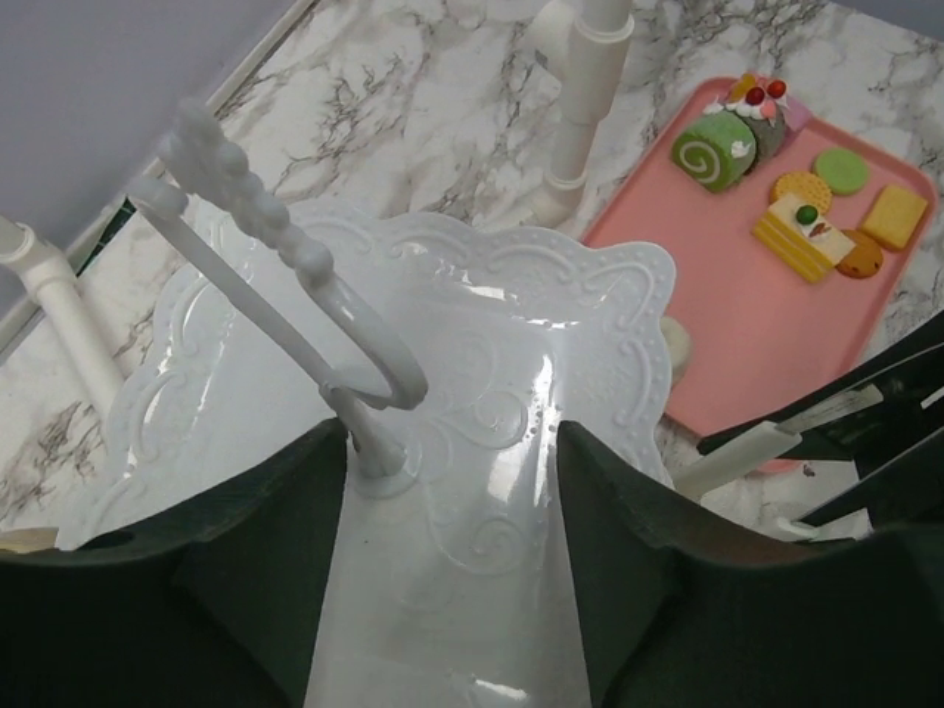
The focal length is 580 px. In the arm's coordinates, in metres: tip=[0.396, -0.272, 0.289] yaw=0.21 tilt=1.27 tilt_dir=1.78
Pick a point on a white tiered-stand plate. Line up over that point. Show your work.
White tiered-stand plate: at (528, 328)
Going straight down, the gripper lands at: (453, 445)
Offset right in the picture ≈ 0.023 m
Offset up in the picture ≈ 0.034 m
Picture right, in the arm's axes = (cos(yaw), sin(yaw)) = (cos(0.21), sin(0.21)) = (0.978, 0.208)
Picture up, in the arm's axes = (-sin(yaw), cos(yaw)) = (-0.208, 0.978)
Move = offset right · picture right + offset up · picture up = 0.023 · (0.978, 0.208) + 0.034 · (-0.208, 0.978) = (0.015, 0.038) m
Target = tip + move = (0.396, -0.272) + (0.015, 0.038) = (0.411, -0.234) m
Distance to move = √(0.015² + 0.038²) = 0.041 m
Lined up before the move (within 0.02 m)? 0.041 ≥ 0.02, so no
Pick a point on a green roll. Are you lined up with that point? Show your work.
Green roll: at (716, 151)
Going straight down, the gripper lands at: (453, 445)
Offset right in the picture ≈ 0.190 m
Offset up in the picture ≈ 0.286 m
Picture right, in the arm's axes = (cos(yaw), sin(yaw)) = (cos(0.21), sin(0.21)) = (0.978, 0.208)
Picture up, in the arm's axes = (-sin(yaw), cos(yaw)) = (-0.208, 0.978)
Move = offset right · picture right + offset up · picture up = 0.190 · (0.978, 0.208) + 0.286 · (-0.208, 0.978) = (0.126, 0.319) m
Target = tip + move = (0.396, -0.272) + (0.126, 0.319) = (0.522, 0.047) m
Distance to move = √(0.126² + 0.319²) = 0.343 m
Lined up (within 0.02 m)? 0.343 ≥ 0.02, so no
